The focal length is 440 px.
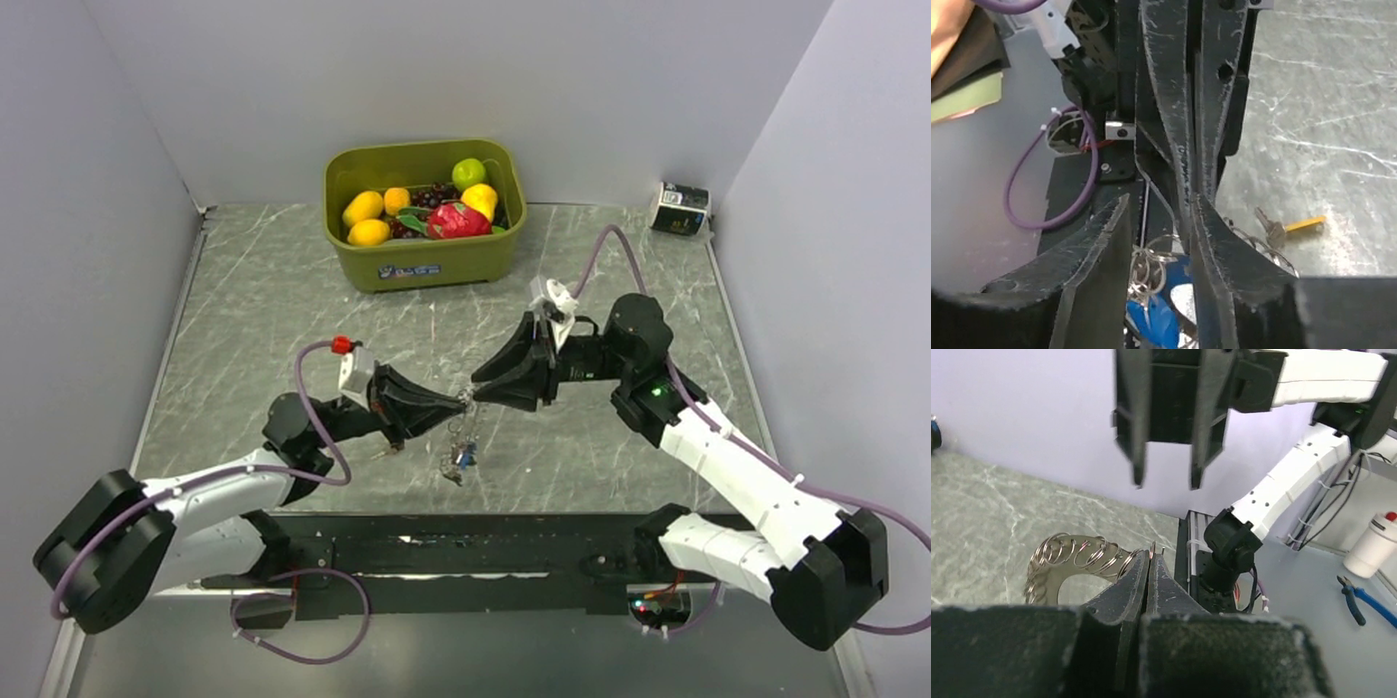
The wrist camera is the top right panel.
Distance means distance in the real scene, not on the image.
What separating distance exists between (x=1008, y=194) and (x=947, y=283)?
0.12 meters

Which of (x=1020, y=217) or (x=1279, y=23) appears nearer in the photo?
(x=1020, y=217)

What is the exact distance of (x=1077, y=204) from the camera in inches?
20.45

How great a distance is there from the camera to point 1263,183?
19.43 inches

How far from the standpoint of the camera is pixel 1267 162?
1.666 feet

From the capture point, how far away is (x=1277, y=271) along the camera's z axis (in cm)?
8.3

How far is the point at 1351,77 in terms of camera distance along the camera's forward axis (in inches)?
21.63

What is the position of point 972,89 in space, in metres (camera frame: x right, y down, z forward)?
(-0.313, -0.139, 0.720)

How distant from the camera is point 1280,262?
43.8 cm

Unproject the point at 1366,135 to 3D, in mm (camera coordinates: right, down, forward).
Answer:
(231, -44, 495)

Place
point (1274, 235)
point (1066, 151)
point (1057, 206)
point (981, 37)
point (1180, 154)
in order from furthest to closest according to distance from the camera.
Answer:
1. point (981, 37)
2. point (1066, 151)
3. point (1057, 206)
4. point (1274, 235)
5. point (1180, 154)

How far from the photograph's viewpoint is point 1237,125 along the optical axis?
0.822 feet

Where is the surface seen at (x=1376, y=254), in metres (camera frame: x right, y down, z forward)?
(0.202, 0.076, 0.418)

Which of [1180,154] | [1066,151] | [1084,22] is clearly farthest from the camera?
[1066,151]

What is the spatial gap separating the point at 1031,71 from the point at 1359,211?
1.760ft

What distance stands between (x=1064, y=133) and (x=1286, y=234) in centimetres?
32.4

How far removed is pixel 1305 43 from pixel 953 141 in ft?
1.75

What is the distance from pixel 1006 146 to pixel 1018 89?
4.53 inches

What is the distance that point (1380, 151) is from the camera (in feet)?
1.57

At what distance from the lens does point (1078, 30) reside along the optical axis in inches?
14.06

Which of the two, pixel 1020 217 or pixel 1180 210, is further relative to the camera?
pixel 1020 217

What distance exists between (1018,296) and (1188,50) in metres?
0.16

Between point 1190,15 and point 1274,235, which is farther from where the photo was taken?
point 1274,235
